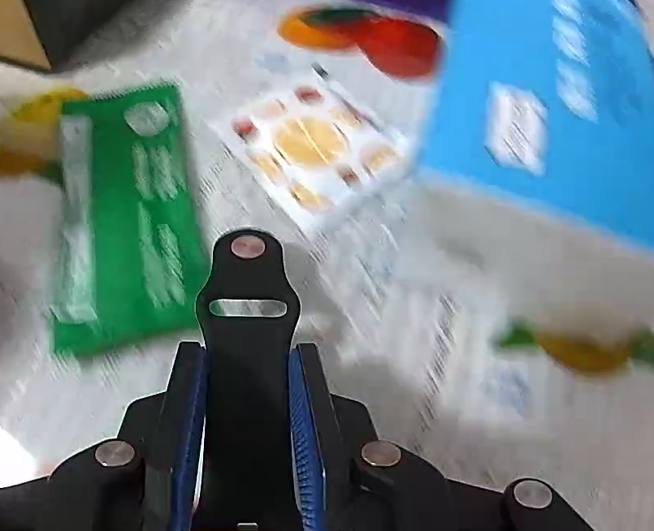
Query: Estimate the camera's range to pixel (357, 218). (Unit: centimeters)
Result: Approx. 17.9 cm.
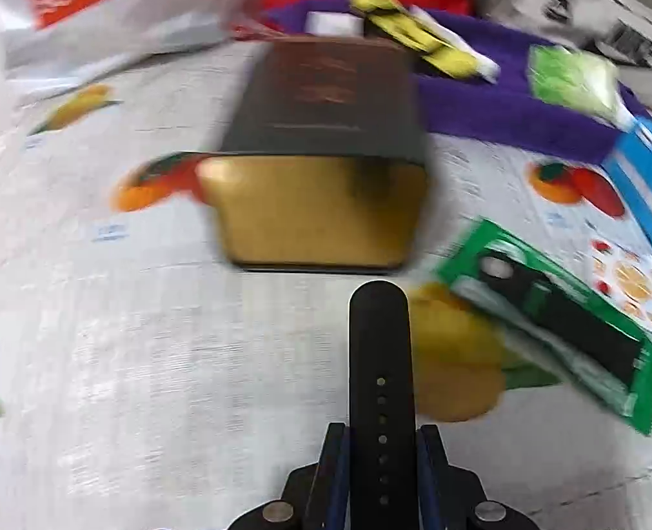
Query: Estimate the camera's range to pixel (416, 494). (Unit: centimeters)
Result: Approx. 9.9 cm.
